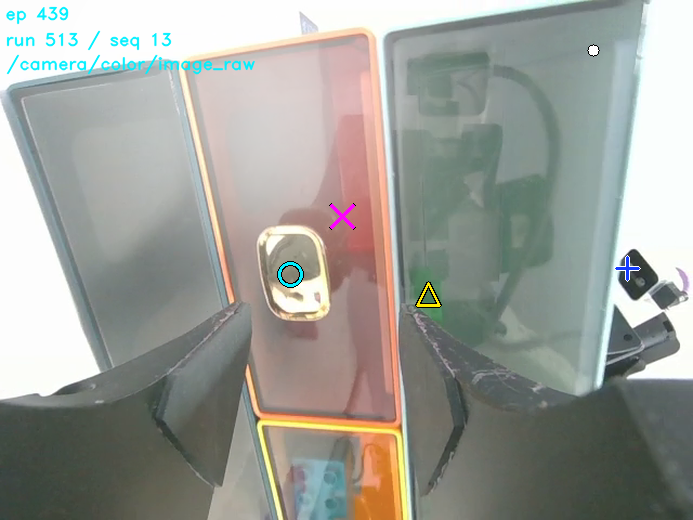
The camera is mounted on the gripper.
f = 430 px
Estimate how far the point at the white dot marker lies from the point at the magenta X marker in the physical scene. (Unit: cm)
roughly 9.5 centimeters
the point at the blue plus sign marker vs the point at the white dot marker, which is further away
the point at the blue plus sign marker
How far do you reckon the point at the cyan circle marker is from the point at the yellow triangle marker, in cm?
roughly 5.5 centimeters
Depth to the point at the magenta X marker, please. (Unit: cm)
roughly 16.3 centimeters
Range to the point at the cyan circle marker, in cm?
roughly 16.5 centimeters
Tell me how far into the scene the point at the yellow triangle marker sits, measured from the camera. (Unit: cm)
roughly 16.8 centimeters
